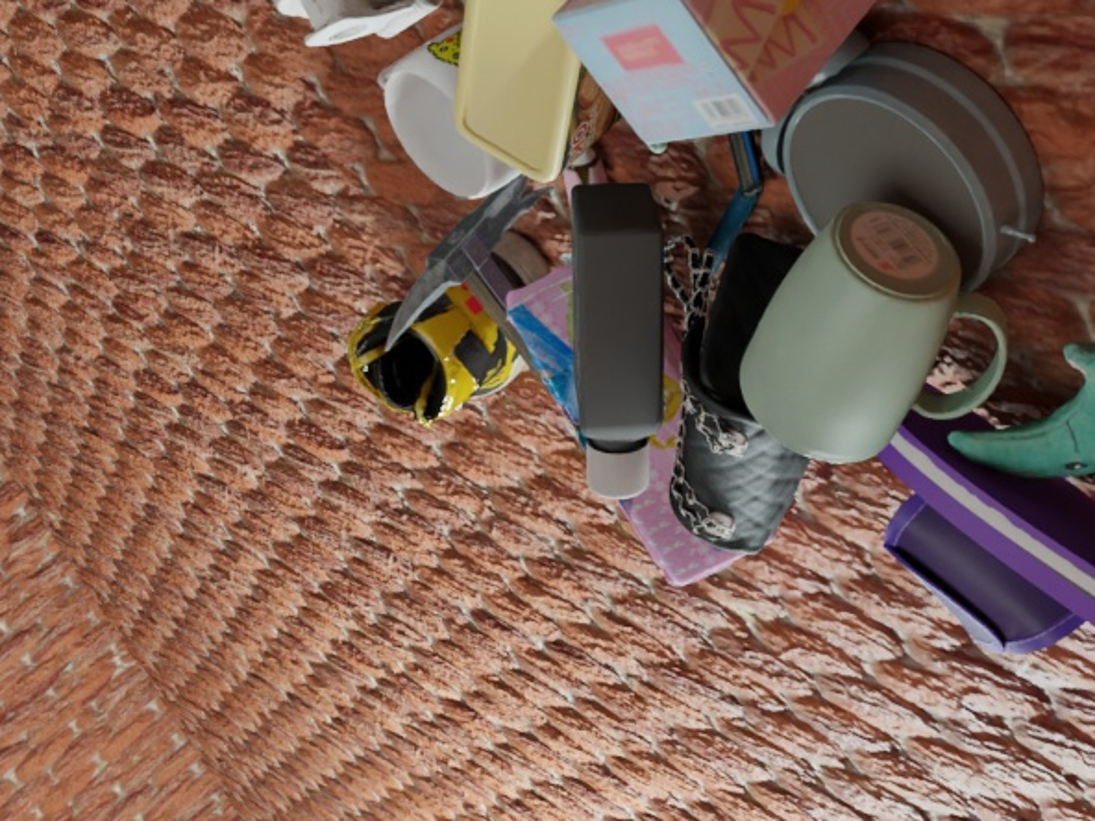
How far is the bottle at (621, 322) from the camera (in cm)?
95.8
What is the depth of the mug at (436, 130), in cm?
100.7
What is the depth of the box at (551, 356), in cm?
106.4
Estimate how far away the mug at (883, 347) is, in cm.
78.1
